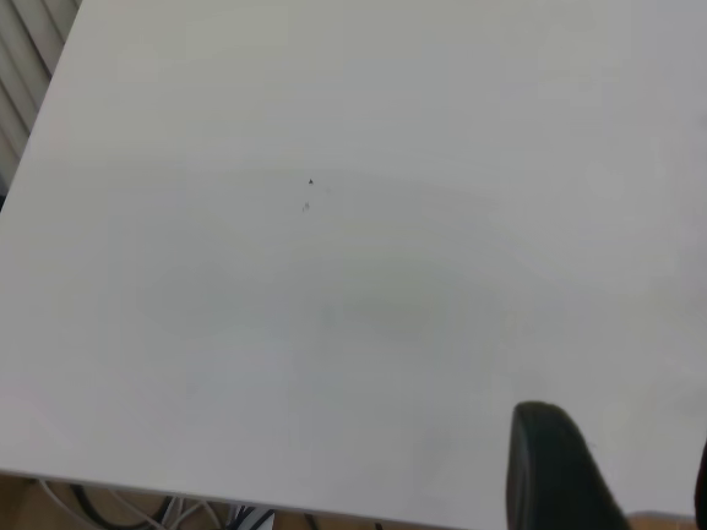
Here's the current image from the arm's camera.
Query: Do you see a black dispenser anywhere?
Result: Nope.
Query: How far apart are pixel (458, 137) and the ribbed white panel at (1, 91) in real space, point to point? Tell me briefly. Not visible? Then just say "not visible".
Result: Looks like 87.8 centimetres.
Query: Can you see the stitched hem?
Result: Nope.
